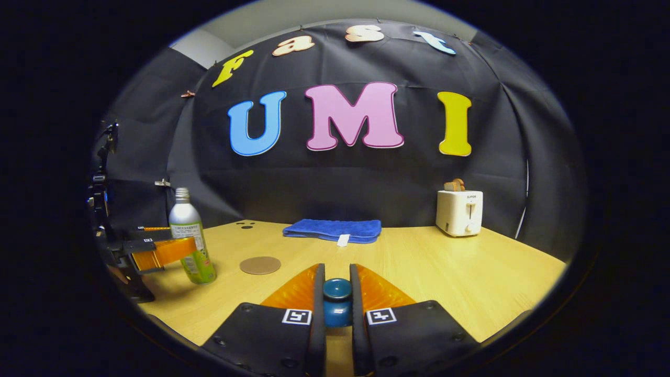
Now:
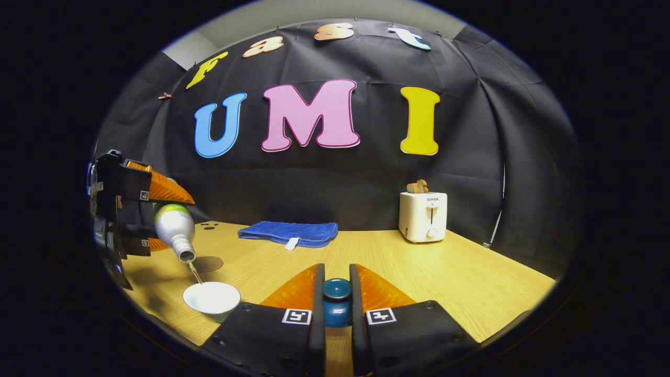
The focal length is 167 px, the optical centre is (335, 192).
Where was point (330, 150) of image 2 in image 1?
[375, 150]
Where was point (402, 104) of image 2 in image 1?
[438, 108]
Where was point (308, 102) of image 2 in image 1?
[352, 103]
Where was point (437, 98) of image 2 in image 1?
[469, 103]
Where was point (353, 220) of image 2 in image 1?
[394, 217]
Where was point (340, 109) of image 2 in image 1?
[384, 111]
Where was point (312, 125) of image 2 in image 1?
[358, 125]
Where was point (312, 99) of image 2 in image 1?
[356, 100]
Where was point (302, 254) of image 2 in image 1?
[355, 250]
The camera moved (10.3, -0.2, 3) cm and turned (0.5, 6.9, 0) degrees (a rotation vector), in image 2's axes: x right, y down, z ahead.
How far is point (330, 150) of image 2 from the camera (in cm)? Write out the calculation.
Same point in image 1: (375, 150)
Lens distortion: too large to triangulate
Depth by eye ≈ 61.9 cm
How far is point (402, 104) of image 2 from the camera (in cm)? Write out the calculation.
Same point in image 1: (438, 108)
Lens distortion: too large to triangulate
Depth by eye ≈ 53.0 cm
